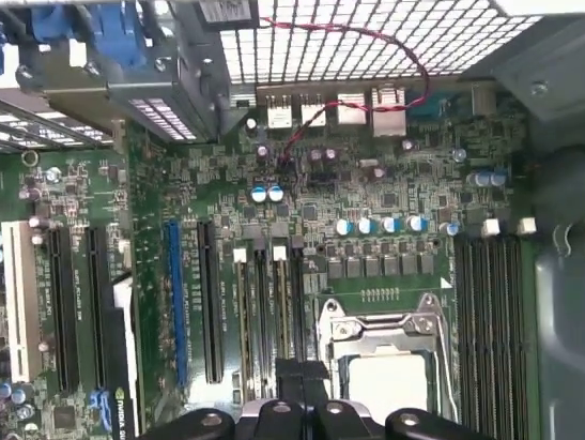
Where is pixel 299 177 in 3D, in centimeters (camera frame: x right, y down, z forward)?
(0.4, -2.4, 23.9)

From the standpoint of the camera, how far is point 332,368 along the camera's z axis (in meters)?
0.239

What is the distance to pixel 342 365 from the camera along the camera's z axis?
239 mm

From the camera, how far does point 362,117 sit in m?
0.213

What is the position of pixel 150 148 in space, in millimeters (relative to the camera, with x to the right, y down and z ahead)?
(-65, -33, 191)

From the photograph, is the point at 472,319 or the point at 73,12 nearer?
the point at 73,12

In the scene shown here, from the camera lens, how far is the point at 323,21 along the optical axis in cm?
13.3

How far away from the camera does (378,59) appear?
17.7cm

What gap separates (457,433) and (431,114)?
180mm

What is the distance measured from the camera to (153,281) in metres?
0.187

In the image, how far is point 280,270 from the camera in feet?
0.781

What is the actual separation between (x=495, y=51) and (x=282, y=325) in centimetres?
16.9

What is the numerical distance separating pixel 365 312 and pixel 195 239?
0.343 ft

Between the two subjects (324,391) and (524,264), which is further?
(524,264)

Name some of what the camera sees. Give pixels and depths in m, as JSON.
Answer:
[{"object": "silver processor socket", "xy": [393, 375], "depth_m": 0.239}]

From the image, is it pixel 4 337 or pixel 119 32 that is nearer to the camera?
pixel 119 32

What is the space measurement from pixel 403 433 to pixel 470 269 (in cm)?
16.2

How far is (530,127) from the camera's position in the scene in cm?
24.5
